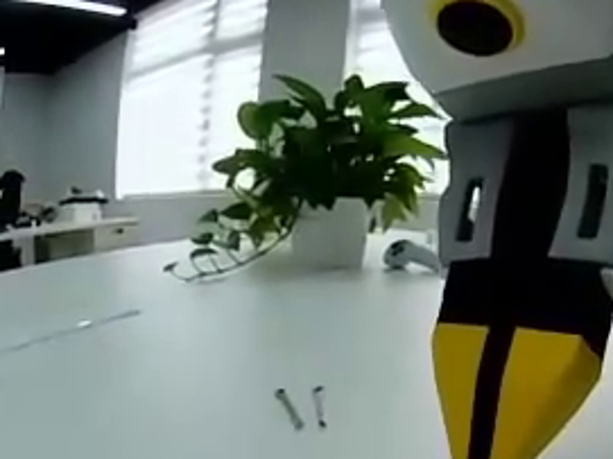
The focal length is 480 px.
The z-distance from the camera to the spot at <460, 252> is 0.153 metres.
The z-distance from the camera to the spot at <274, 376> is 0.331 metres.
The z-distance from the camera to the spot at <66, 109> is 4.879 metres.
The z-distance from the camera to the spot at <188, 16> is 3.739 metres.
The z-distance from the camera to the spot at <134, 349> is 0.390 metres.
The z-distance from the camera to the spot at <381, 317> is 0.510 metres.
